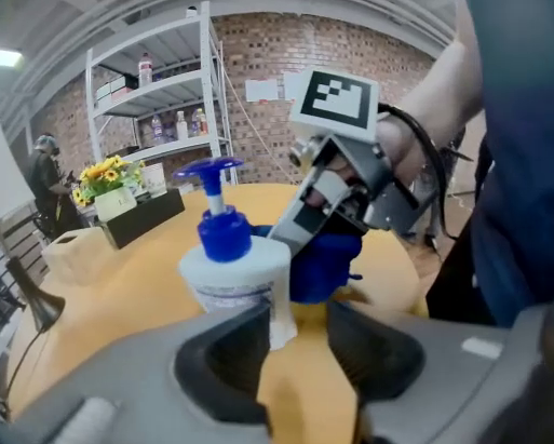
<question>Straight-line distance, the spot at (254, 152) to the dispenser seen at (232, 278) (cm)? Answer in a sentence.</question>
<answer>The Euclidean distance from the spot at (254, 152) to the dispenser seen at (232, 278) measures 161.6cm.</answer>
<question>How much further from the camera does the spot at (254, 152) appear to be than the dispenser seen at (232, 278) (cm)? Answer in a sentence.</question>
<answer>Behind the dispenser seen at (232, 278), at a greater camera distance, sits the spot at (254, 152), by 143.9cm.</answer>
<question>Which sits in front relative to the camera, the spot at (183, 93) or the spot at (375, 239)? Answer in a sentence.</question>
<answer>Checking the spot at (183, 93) against the spot at (375, 239), the one with less depth is the spot at (375, 239).</answer>
<question>please estimate depth for the spot at (309, 212)
Give it in cm. Answer in a sentence.</question>
<answer>In this image, the depth of the spot at (309, 212) is roughly 11.7cm.</answer>
<question>How far would I have to move to get from the spot at (295, 198) to the spot at (309, 212) in a straight line (cm)? Answer in a sentence.</question>
<answer>The actual distance between the spot at (295, 198) and the spot at (309, 212) is close to 1.5cm.</answer>
